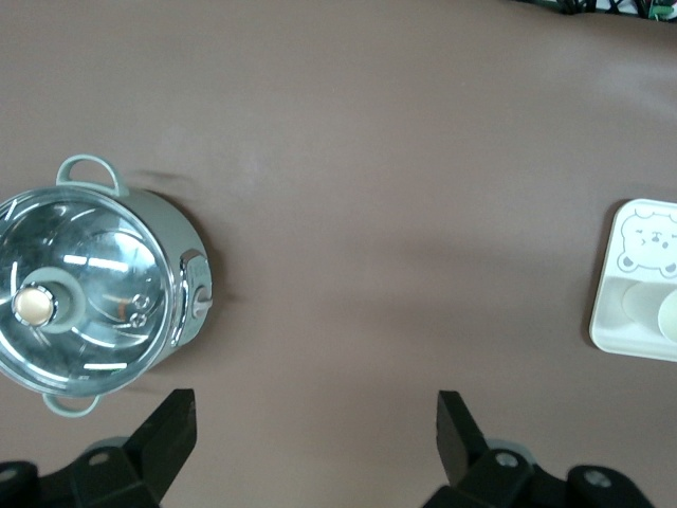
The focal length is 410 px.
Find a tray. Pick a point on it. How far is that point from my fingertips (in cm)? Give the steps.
Where the fingertips would meet: pixel (316, 413), depth ≈ 16.4 cm
Tray: pixel (605, 319), depth ≈ 58.7 cm
Forward = object depth - fingertip depth = 58.7 - 16.4 = 42.3 cm
Right of the fingertips ≈ 39.1 cm
Down from the fingertips ≈ 2.5 cm
Distance = √(forward² + right² + down²) = √(42.3² + 39.1² + 2.5²) = 57.7 cm
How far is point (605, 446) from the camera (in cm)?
61.4
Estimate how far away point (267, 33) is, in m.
0.550
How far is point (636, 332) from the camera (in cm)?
59.0
